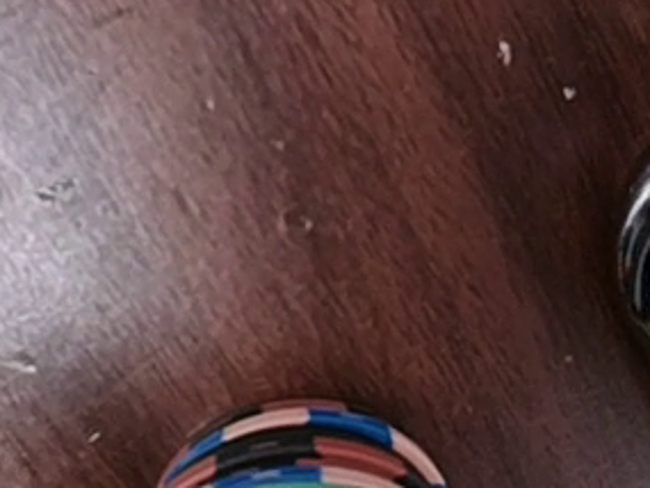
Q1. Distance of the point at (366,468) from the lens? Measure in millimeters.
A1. 80

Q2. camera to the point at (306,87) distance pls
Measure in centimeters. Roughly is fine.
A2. 9

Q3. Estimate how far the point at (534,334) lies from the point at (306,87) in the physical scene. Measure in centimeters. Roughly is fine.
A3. 4

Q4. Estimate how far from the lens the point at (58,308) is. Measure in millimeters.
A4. 88

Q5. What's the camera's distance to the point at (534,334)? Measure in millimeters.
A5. 97

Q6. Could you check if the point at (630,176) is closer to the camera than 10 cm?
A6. Yep

